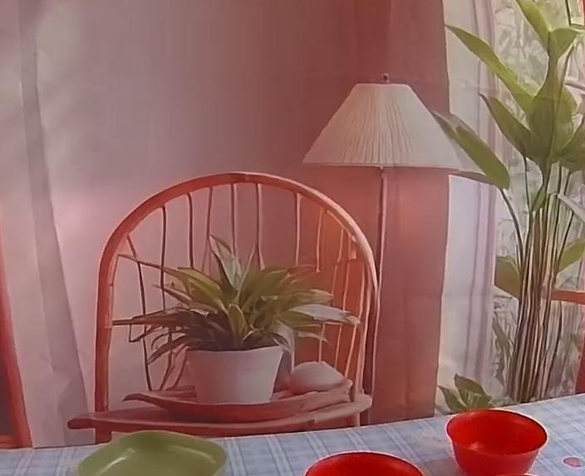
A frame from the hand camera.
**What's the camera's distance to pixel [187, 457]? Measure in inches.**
About 24.2 inches.

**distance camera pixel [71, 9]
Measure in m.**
Estimated at 0.723 meters.

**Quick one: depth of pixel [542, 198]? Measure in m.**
I'd say 0.888 meters.

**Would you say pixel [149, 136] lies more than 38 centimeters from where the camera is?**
Yes

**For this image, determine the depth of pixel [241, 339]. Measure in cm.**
The camera is 83.3 centimeters from pixel [241, 339].

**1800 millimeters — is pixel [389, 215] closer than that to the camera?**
Yes

